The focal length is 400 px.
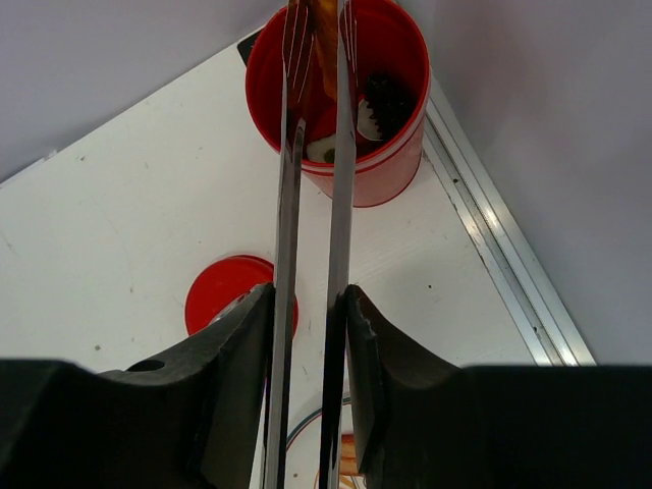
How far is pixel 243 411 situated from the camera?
0.095 metres

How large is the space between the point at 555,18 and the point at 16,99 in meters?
0.435

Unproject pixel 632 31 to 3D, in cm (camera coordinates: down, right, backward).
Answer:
(-8.4, 11.7, -15.1)

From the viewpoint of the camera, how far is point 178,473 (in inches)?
2.46

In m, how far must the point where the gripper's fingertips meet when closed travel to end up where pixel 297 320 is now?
0.235

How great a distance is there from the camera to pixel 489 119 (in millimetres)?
312

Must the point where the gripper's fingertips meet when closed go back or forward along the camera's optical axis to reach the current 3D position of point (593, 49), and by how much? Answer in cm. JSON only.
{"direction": "forward", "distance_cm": 2.3}

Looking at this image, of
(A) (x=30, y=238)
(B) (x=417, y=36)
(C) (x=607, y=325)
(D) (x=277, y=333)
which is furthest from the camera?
(A) (x=30, y=238)

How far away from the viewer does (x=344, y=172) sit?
145 millimetres

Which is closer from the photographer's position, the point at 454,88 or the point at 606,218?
the point at 606,218

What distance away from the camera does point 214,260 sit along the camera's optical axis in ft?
1.313

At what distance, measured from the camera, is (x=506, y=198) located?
0.353 m

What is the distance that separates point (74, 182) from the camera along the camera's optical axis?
0.439m

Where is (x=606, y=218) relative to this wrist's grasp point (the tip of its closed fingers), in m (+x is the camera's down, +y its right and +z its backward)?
(-0.035, 0.168, -0.078)

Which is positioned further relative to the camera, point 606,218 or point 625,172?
point 606,218

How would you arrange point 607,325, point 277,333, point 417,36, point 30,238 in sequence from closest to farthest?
point 277,333
point 417,36
point 607,325
point 30,238

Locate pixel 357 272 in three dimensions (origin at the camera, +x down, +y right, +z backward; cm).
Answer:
(2.0, 2.8, -37.1)

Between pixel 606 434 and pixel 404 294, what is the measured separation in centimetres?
33.6

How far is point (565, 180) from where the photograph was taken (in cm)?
24.9

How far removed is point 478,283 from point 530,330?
0.193 feet

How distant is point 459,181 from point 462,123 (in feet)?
0.180

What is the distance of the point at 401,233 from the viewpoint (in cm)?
36.4

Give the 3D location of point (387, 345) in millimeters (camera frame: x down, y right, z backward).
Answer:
(21, 14, -90)

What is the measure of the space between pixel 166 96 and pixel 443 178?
0.299m

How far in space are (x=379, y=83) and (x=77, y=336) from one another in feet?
1.317

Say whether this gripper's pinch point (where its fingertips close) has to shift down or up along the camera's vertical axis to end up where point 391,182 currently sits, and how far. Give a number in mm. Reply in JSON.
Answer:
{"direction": "up", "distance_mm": 68}

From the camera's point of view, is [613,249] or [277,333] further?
[613,249]
